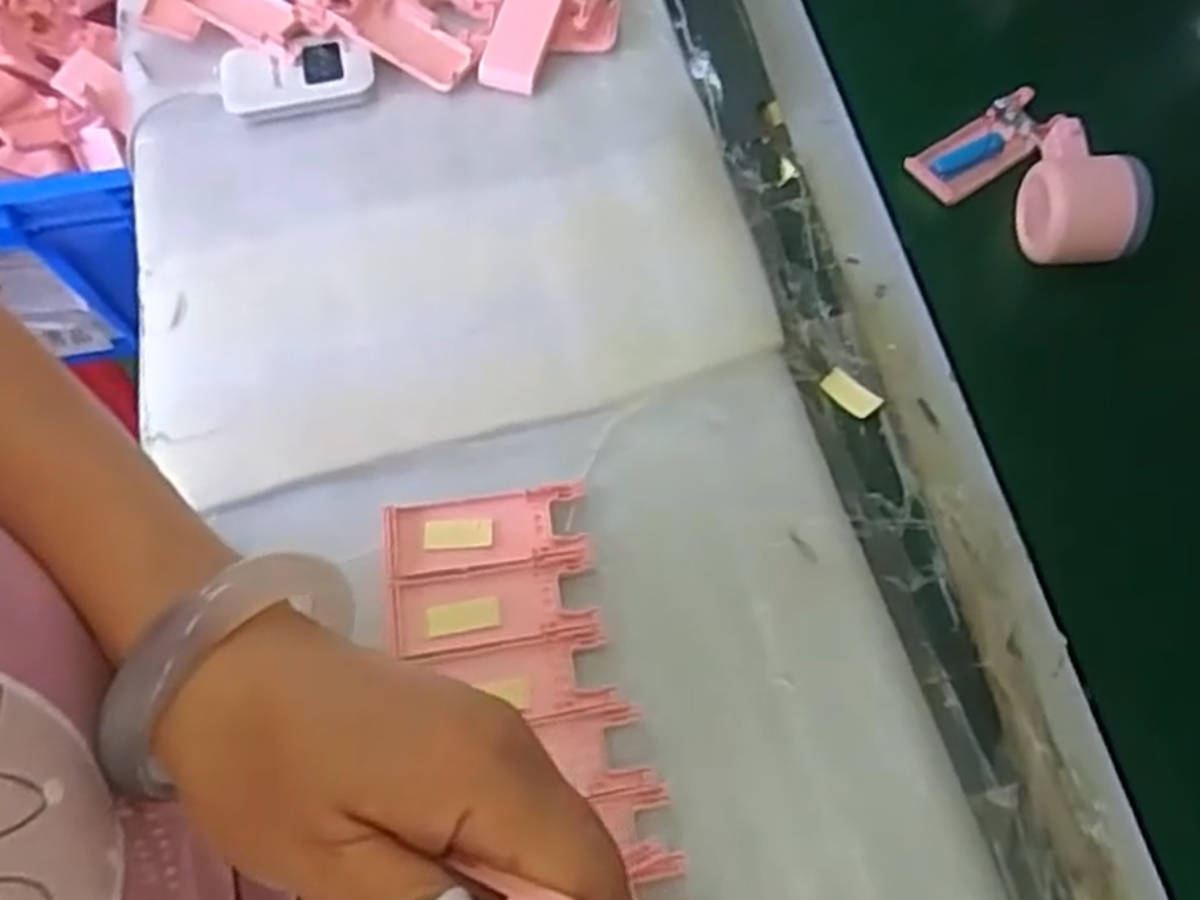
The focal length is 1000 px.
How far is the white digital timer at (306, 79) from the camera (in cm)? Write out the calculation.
Edge pixels: (219, 87), (374, 71)
Physical span ≈ 10.1 cm
Apparent span = √((374 − 219)² + (87 − 71)²) = 156 px
Distance = focal length × physical span / apparent span = 1000 × 10.1 / 156 = 64.7 cm
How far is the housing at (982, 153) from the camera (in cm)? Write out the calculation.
Edge pixels: (906, 172), (1034, 90)
Physical span ≈ 9.4 cm
Apparent span = √((1034 − 906)² + (172 − 90)²) = 152 px
Distance = focal length × physical span / apparent span = 1000 × 9.4 / 152 = 61.8 cm
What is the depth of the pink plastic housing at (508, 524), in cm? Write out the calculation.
Edge pixels: (385, 560), (580, 534)
Physical span ≈ 10.1 cm
Apparent span = √((580 − 385)² + (560 − 534)²) = 197 px
Distance = focal length × physical span / apparent span = 1000 × 10.1 / 197 = 51.3 cm
